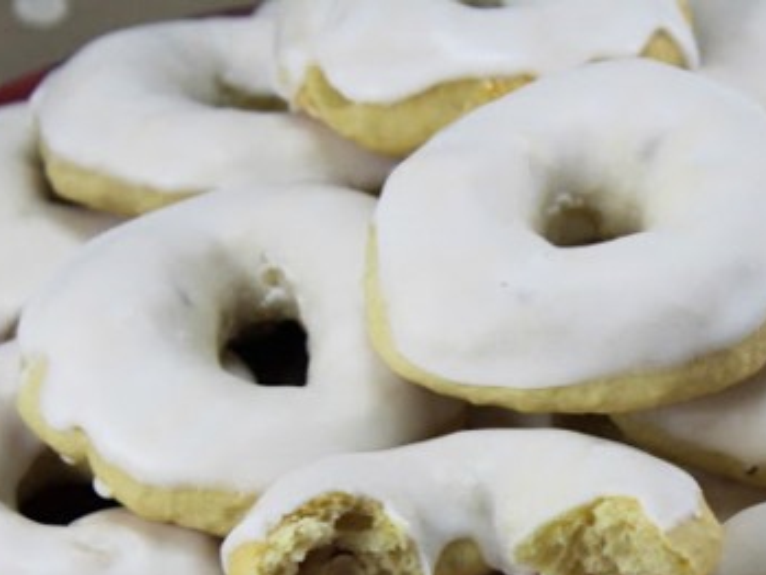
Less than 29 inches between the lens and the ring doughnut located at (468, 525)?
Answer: yes
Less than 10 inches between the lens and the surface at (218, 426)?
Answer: no
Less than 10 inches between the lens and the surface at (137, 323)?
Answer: no
